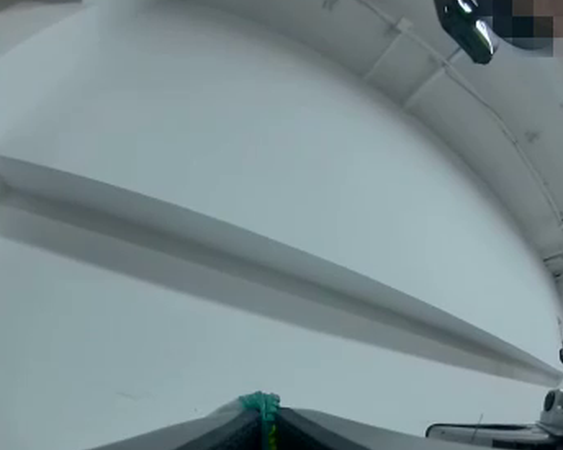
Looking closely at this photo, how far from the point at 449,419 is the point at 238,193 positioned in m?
1.248

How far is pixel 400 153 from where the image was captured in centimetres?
128.6

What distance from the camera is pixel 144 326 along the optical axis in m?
0.520

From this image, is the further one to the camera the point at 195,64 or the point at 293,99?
the point at 293,99

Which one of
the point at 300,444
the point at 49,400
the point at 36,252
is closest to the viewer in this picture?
the point at 300,444

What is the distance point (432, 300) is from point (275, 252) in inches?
24.11

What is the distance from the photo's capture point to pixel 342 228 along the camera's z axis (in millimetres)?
759

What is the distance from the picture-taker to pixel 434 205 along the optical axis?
118.3 cm

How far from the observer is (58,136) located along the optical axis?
52.1 cm

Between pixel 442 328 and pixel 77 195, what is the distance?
1438 mm

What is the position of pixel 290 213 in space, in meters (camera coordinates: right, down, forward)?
(0.025, -0.032, 0.695)

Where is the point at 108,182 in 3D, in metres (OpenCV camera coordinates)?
(-0.396, -0.117, 0.516)

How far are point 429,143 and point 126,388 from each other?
7.022 feet

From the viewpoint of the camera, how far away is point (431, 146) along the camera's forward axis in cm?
165.9

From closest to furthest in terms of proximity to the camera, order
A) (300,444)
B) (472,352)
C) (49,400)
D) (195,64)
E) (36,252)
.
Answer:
(300,444) → (49,400) → (36,252) → (195,64) → (472,352)

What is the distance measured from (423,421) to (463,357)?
1.553ft

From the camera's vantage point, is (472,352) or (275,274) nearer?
(275,274)

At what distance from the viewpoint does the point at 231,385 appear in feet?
1.727

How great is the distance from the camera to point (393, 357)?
786 mm

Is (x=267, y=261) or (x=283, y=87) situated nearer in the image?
(x=267, y=261)

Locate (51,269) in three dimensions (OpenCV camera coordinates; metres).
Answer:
(-0.591, 0.080, 0.487)

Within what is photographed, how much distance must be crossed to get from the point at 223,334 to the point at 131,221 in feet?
1.339

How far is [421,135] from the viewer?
1.680 meters
